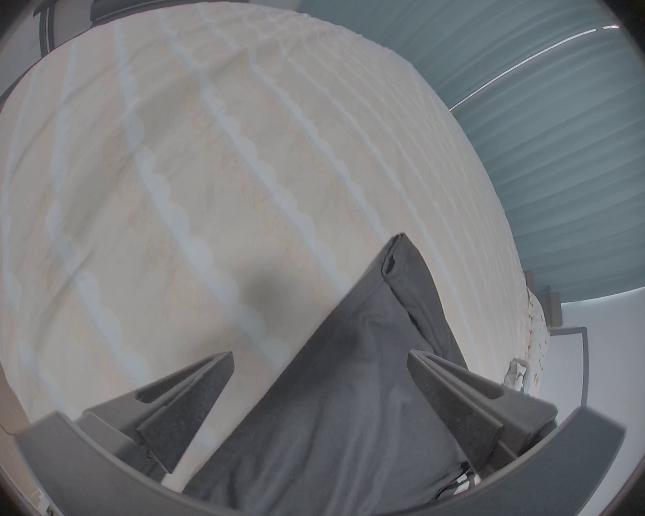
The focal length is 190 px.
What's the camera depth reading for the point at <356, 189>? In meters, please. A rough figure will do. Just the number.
0.19
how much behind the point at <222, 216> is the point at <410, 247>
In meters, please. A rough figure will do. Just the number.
0.07
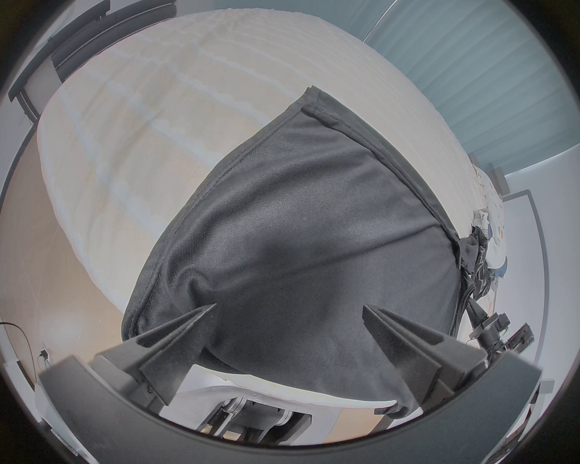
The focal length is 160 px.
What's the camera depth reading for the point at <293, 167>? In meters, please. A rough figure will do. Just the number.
0.15
